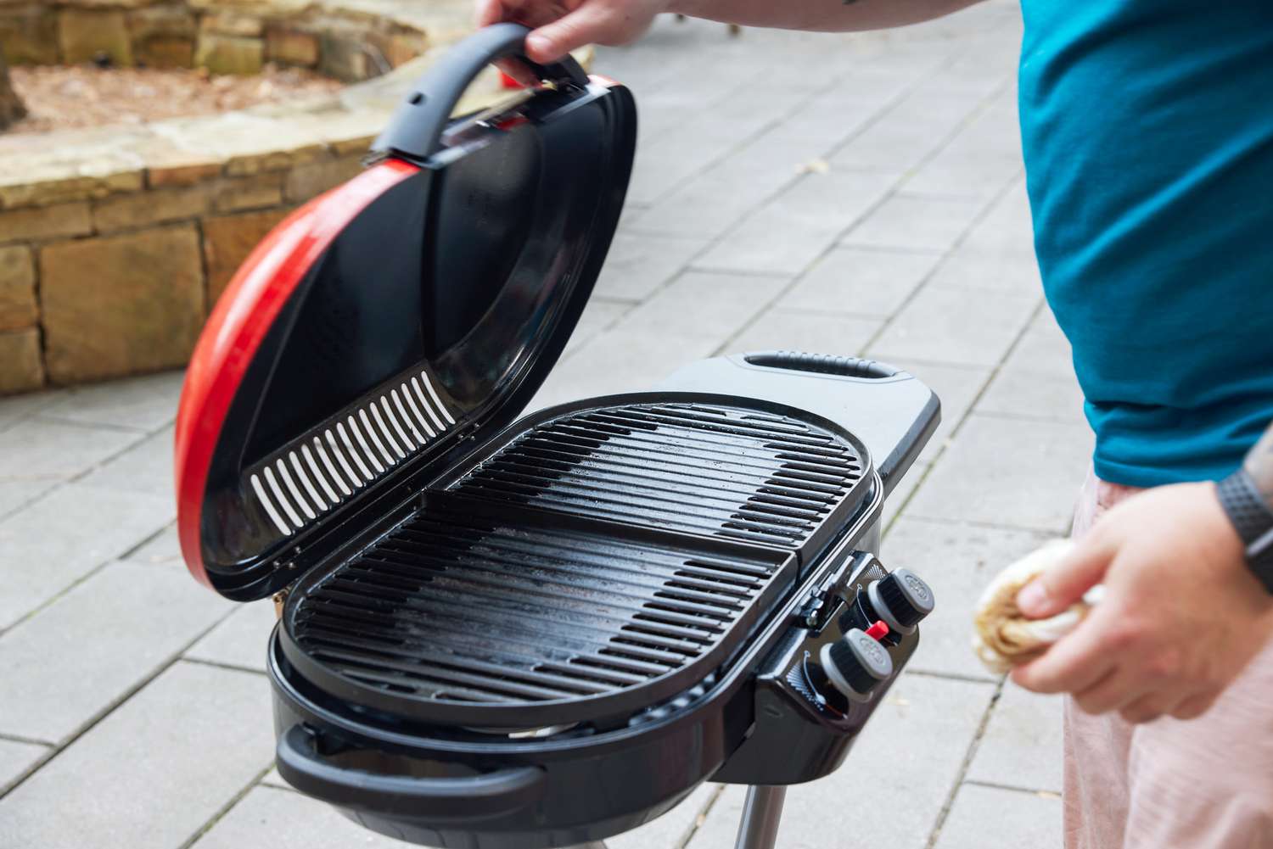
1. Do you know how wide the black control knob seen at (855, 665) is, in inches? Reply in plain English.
The black control knob seen at (855, 665) has a width of 1.6in.
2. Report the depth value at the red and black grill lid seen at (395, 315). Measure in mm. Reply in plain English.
The camera sees the red and black grill lid seen at (395, 315) at a depth of 1426mm.
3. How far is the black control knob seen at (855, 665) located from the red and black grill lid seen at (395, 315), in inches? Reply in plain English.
The segment joining the black control knob seen at (855, 665) and the red and black grill lid seen at (395, 315) has a length of 15.5in.
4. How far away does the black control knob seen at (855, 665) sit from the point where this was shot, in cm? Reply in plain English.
The distance from the camera to the black control knob seen at (855, 665) is 126.5cm.
